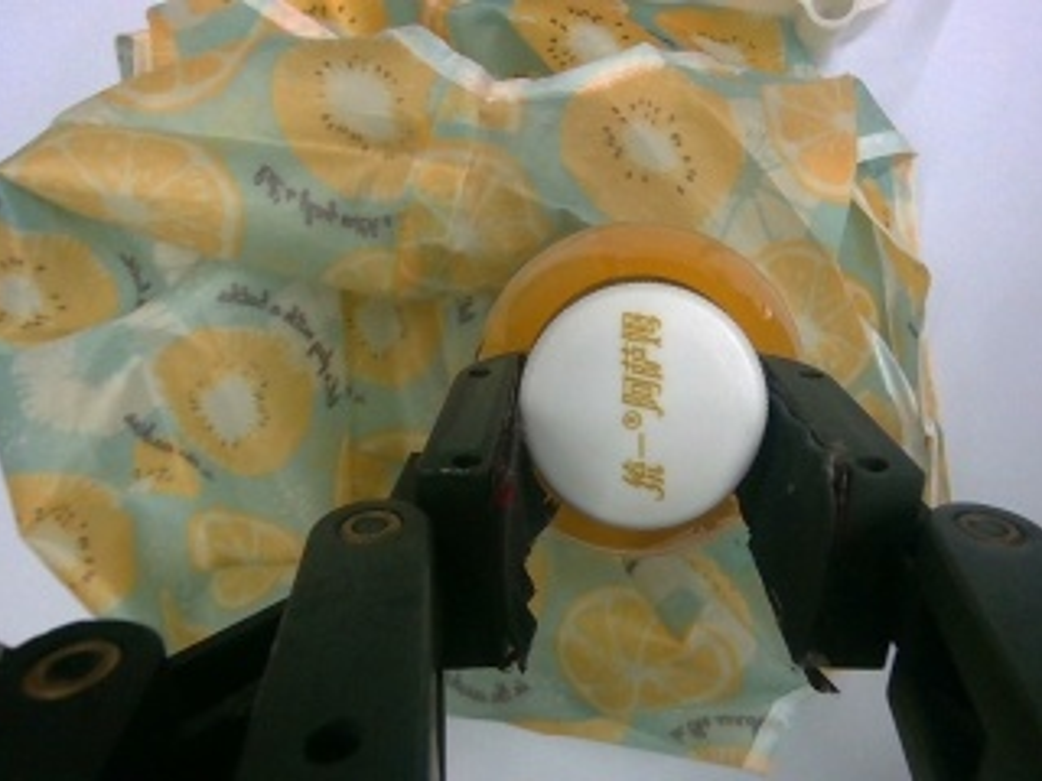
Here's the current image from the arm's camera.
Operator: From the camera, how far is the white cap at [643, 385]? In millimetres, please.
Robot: The camera is 90 millimetres from the white cap at [643, 385].
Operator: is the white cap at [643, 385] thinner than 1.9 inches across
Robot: Yes
